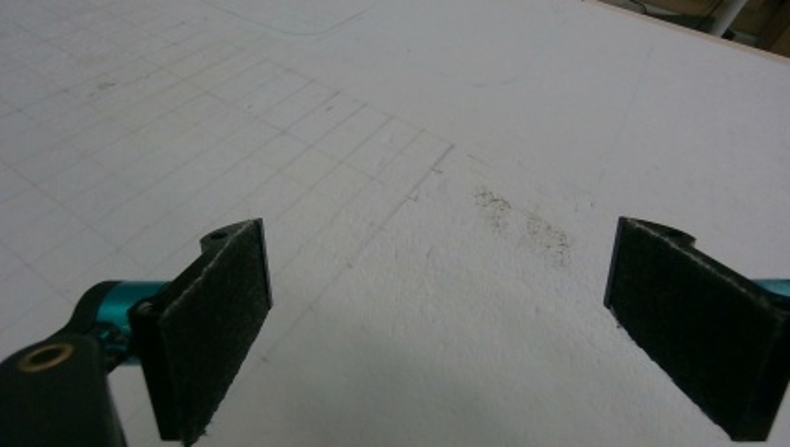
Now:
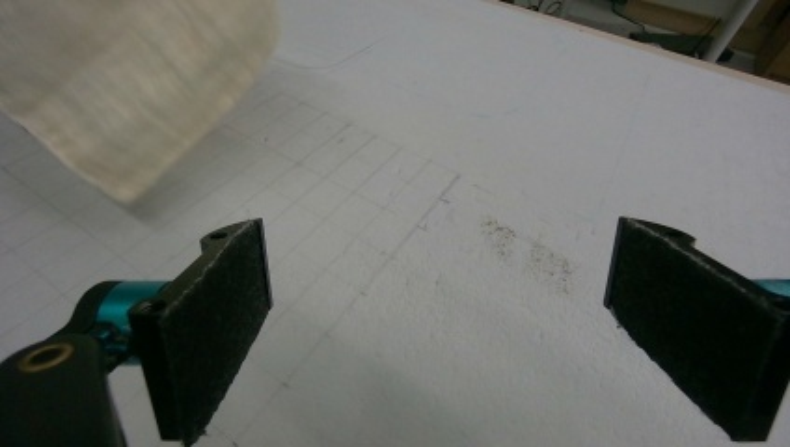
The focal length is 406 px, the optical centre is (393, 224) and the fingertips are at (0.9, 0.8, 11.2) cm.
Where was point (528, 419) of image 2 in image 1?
[521, 396]
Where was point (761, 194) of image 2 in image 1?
[766, 169]
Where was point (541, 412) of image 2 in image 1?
[535, 388]
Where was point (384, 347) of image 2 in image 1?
[371, 320]
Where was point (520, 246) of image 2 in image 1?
[516, 218]
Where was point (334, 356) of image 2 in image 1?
[317, 330]
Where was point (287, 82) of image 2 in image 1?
[273, 49]
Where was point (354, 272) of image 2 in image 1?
[341, 244]
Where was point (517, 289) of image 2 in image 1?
[511, 262]
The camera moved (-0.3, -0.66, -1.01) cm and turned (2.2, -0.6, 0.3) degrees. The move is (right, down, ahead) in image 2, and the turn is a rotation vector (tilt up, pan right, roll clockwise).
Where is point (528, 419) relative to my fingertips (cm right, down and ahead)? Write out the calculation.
In image 1: (521, 396)
Lens distortion: small
Corrected for the turn = (521, 396) rotated by (-2.2, 0.6, -0.3) degrees = (529, 415)
Shift in y = 415 - 419 = -4 px, too small to triangulate
Depth: about 14.4 cm
Right of the camera = (x - centre x) * depth / focal length = (528 - 393) * 14.4 / 406 = 4.8 cm
Down from the camera = (y - centre y) * depth / focal length = (419 - 224) * 14.4 / 406 = 6.9 cm
From the fingertips = (right, down, depth) - fingertips = (4.8, 6.9, 14.4) - (0.9, 0.8, 11.2) = (3.9, 6.1, 3.2) cm
Is that point where the fingertips would close? no
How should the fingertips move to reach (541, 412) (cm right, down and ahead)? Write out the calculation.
In image 1: (535, 388)
Lens distortion: small
Corrected for the turn = (535, 388) rotated by (-2.2, 0.6, -0.3) degrees = (543, 406)
Shift in y = 406 - 412 = -6 px, too small to triangulate
Depth: about 14.6 cm
Right of the camera = (x - centre x) * depth / focal length = (541 - 393) * 14.6 / 406 = 5.3 cm
Down from the camera = (y - centre y) * depth / focal length = (412 - 224) * 14.6 / 406 = 6.8 cm
From the fingertips = (right, down, depth) - fingertips = (5.3, 6.8, 14.6) - (0.9, 0.8, 11.2) = (4.4, 6.0, 3.4) cm
Is that point where the fingertips would close? no
